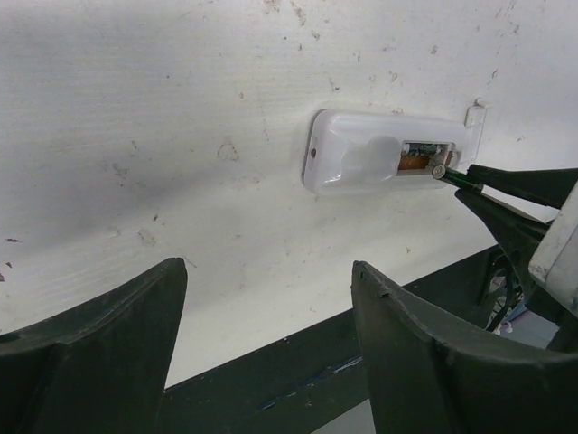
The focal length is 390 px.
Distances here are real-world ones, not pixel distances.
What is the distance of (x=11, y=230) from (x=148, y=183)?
0.059 m

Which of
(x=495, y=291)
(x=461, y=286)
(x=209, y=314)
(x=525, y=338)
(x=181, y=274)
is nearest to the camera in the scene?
(x=181, y=274)

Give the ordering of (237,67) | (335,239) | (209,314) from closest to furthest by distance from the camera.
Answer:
(237,67) < (209,314) < (335,239)

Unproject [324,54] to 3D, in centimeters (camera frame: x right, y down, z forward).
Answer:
(1.9, -8.6, 20.9)

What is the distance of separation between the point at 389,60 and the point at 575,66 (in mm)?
245

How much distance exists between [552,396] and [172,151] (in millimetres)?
171

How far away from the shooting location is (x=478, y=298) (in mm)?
451

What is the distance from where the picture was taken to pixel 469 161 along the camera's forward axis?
324 mm

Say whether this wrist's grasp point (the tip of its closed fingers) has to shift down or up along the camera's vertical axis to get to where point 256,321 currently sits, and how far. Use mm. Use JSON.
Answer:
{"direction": "down", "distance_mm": 51}

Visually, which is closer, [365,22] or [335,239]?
[365,22]

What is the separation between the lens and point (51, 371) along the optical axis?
6.3 cm

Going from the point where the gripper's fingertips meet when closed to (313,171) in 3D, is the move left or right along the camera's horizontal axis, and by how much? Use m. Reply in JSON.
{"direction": "right", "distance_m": 0.022}

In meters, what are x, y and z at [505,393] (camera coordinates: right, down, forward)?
(0.027, 0.022, 0.049)

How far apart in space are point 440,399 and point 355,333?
0.282 meters

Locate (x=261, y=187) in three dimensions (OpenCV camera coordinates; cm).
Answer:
(-1.6, -1.6, 22.0)

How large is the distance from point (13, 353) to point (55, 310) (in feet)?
0.478

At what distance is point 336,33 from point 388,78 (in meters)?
0.050

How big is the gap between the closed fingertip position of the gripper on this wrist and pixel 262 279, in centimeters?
10.3

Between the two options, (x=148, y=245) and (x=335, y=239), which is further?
(x=335, y=239)

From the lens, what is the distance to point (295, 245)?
254 millimetres

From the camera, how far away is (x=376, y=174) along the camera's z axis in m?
0.236

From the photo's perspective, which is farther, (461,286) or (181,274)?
(461,286)

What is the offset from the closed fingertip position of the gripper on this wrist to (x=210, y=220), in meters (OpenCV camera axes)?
(-0.034, -0.017, 0.061)

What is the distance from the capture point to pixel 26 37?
137 mm

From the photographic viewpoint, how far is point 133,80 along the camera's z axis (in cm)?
16.2

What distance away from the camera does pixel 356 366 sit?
0.355 m

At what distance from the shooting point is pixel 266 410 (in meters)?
0.306
